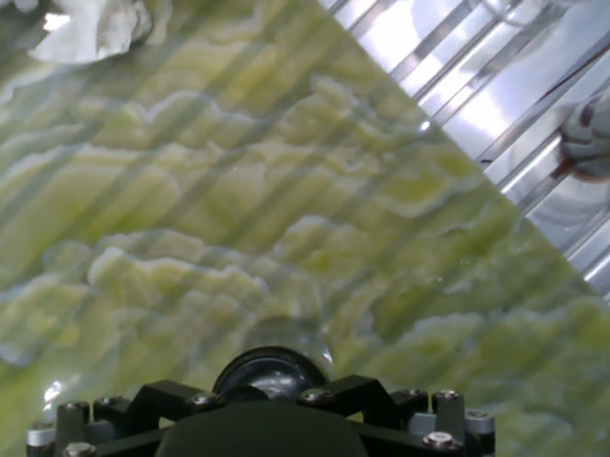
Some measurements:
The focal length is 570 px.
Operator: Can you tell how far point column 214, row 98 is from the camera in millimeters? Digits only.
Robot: 377
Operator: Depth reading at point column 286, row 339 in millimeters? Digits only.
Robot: 388
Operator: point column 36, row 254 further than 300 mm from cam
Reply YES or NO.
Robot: YES
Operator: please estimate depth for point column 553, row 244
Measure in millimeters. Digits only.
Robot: 387
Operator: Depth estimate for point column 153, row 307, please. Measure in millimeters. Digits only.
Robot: 386
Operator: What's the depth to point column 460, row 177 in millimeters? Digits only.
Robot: 383
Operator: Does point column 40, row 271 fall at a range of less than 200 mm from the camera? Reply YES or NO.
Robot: NO
